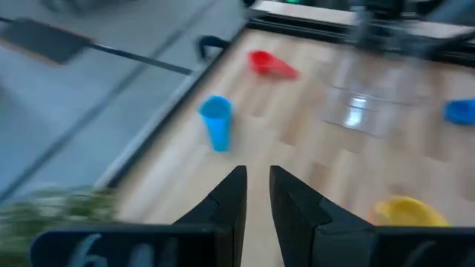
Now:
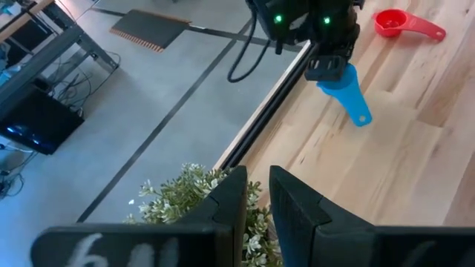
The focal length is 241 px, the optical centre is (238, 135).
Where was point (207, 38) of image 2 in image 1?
[113, 58]
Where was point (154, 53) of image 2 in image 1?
[48, 68]
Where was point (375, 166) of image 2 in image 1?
hidden
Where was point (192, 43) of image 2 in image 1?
[95, 62]
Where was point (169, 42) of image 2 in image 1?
[68, 59]
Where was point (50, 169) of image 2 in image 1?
out of view
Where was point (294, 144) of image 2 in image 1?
[177, 164]
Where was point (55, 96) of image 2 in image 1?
out of view
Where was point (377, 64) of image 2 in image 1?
[251, 94]
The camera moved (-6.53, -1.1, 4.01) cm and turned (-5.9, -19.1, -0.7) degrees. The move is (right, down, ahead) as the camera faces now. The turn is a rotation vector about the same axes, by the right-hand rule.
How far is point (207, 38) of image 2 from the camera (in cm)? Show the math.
Match in image 1: (113, 58)
Lens distortion: small
With the camera's turn undone = (113, 58) rotated by (5.9, 19.1, 0.7) degrees = (201, 38)
Parallax in x = 201 − 207 = -6 px, too small to triangulate
Estimated depth ≈ 238.9 cm
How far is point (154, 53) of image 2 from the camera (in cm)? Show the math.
Match in image 1: (48, 68)
Lens distortion: small
With the camera's turn undone = (48, 68) rotated by (5.9, 19.1, 0.7) degrees = (152, 53)
Parallax in x = 152 − 154 = -2 px, too small to triangulate
Estimated depth ≈ 261.5 cm
